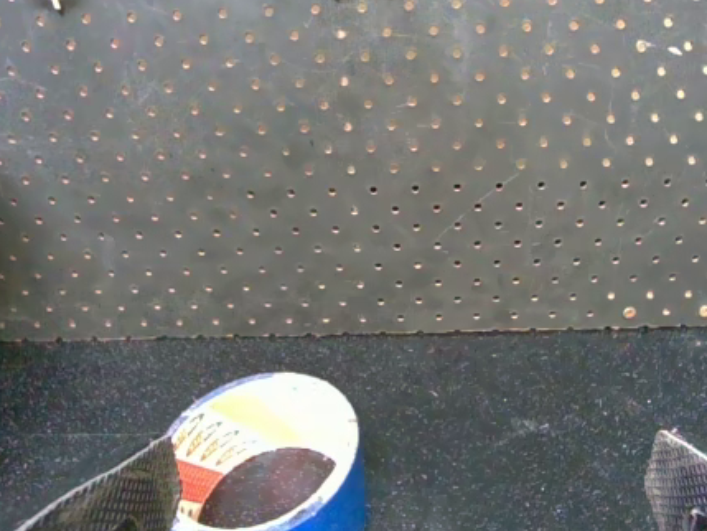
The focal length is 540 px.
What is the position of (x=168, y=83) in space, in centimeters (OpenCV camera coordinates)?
(-10.6, -10.6, 32.9)

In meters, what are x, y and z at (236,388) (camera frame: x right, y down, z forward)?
(-0.056, 0.060, 0.271)

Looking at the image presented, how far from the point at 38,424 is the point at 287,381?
0.168m

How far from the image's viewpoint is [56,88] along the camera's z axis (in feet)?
1.114

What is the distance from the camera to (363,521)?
0.804 ft

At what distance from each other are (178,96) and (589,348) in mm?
299

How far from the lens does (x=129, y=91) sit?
13.16 inches

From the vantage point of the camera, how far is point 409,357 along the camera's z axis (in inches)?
13.87

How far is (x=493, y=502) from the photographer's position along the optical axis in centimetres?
25.1

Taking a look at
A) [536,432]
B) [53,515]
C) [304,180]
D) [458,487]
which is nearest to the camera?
[53,515]

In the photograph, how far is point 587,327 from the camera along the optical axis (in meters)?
0.354

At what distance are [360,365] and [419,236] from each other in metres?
0.092

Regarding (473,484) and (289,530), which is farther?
(473,484)

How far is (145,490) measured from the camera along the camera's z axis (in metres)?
0.089

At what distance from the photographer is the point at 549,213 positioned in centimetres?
32.7

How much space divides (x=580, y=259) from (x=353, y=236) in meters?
0.148

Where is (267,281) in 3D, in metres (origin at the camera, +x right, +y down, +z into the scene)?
(-0.056, 0.011, 0.371)

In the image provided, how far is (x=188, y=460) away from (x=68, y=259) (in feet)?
0.650

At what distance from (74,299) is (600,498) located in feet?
1.173

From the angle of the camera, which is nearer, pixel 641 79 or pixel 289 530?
pixel 289 530

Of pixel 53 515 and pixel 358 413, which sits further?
pixel 358 413

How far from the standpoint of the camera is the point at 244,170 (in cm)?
34.3

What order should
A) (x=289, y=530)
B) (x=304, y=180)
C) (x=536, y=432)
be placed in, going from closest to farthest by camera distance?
(x=289, y=530) < (x=536, y=432) < (x=304, y=180)
